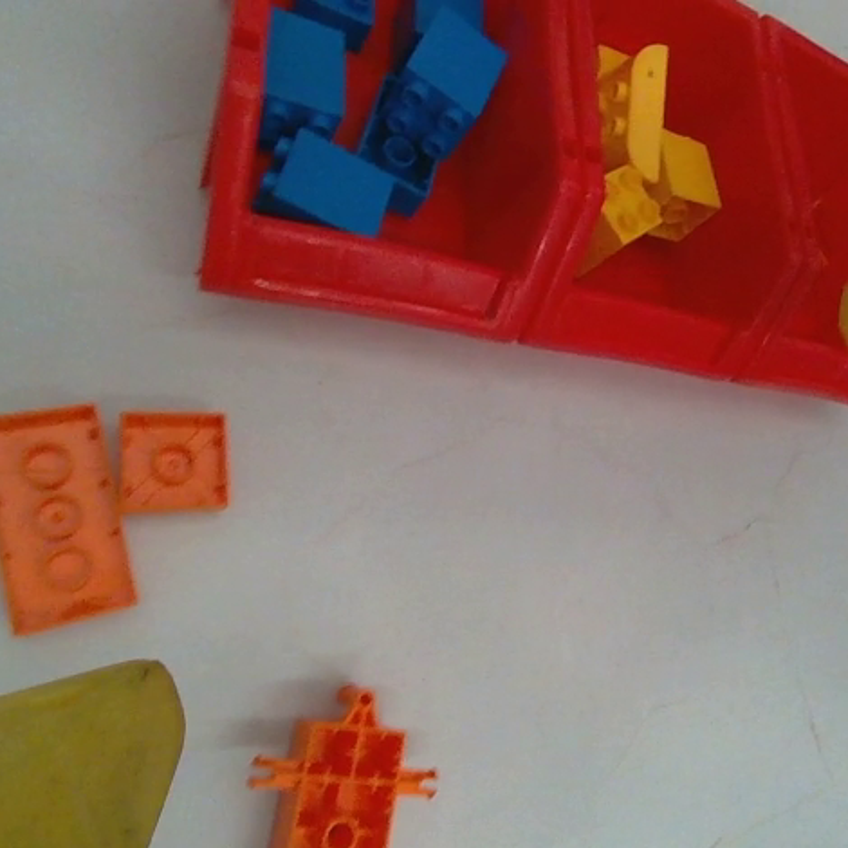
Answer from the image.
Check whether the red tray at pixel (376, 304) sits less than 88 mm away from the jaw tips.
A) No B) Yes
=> A
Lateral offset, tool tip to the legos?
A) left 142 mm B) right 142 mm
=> A
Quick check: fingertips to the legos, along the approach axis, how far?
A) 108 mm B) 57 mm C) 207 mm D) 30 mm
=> A
